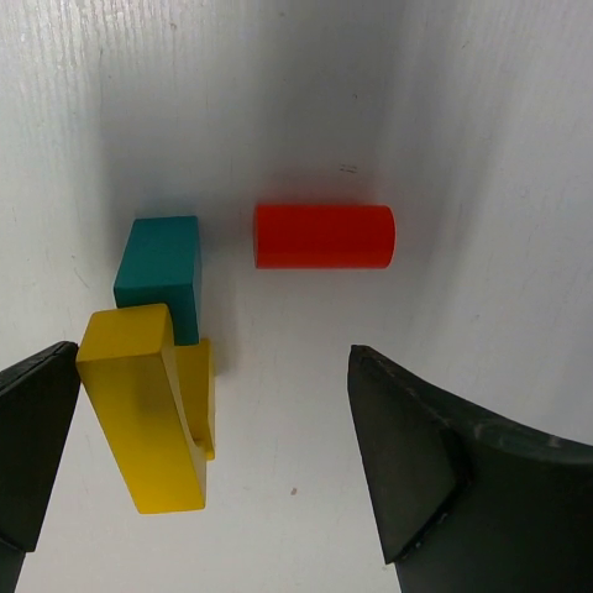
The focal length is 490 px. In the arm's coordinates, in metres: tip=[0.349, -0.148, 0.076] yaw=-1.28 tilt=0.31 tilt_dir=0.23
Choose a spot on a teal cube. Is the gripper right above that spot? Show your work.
Teal cube: pixel (159, 271)
Where the gripper would land: (214, 258)
Offset right in the image ≈ -0.017 m
Offset up in the image ≈ 0.018 m, after correcting for the viewing angle (in raw pixels, the point is below the landing spot)
Image right, in the arm's axes = (cos(yaw), sin(yaw)) = (cos(-1.28), sin(-1.28)) = (0.287, -0.958)
Image up, in the arm's axes = (-sin(yaw), cos(yaw)) = (0.958, 0.287)
Move = offset right · image right + offset up · image up = -0.017 · (0.287, -0.958) + 0.018 · (0.958, 0.287) = (0.012, 0.021) m
Target = tip + move = (0.349, -0.148) + (0.012, 0.021) = (0.361, -0.127) m
Distance to move = √(0.012² + 0.021²) = 0.024 m
Lined up (within 0.02 m)? 0.024 ≥ 0.02, so no
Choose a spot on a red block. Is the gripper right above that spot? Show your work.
Red block: pixel (297, 235)
Where the gripper would land: (214, 258)
Offset right in the image ≈ 0.031 m
Offset up in the image ≈ 0.019 m
Image right, in the arm's axes = (cos(yaw), sin(yaw)) = (cos(-1.28), sin(-1.28)) = (0.287, -0.958)
Image up, in the arm's axes = (-sin(yaw), cos(yaw)) = (0.958, 0.287)
Move = offset right · image right + offset up · image up = 0.031 · (0.287, -0.958) + 0.019 · (0.958, 0.287) = (0.027, -0.024) m
Target = tip + move = (0.349, -0.148) + (0.027, -0.024) = (0.376, -0.172) m
Distance to move = √(0.027² + (-0.024)²) = 0.036 m
Lined up (within 0.02 m)? 0.036 ≥ 0.02, so no
